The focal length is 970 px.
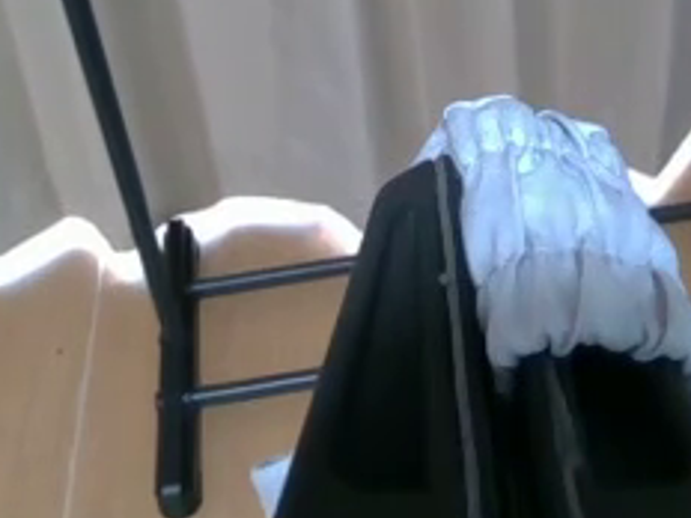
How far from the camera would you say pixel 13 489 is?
982mm

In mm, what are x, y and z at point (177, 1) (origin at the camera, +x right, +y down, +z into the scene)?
(-181, -282, 1059)

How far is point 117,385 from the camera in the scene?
3.497 feet

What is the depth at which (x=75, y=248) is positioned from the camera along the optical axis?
123.6 cm

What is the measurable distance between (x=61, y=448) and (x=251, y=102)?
1.434ft

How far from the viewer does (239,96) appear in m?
1.133

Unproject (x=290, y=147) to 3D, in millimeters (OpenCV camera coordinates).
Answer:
(-63, -136, 1166)

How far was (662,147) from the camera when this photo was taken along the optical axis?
115.8 cm

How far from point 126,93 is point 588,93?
1.751ft

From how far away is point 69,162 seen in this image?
3.817ft

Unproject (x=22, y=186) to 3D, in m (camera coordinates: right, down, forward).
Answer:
(-0.383, -0.089, 1.176)

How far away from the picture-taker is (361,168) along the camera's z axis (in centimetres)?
110.1

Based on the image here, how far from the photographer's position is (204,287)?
1.155 meters

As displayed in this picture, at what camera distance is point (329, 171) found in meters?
1.137
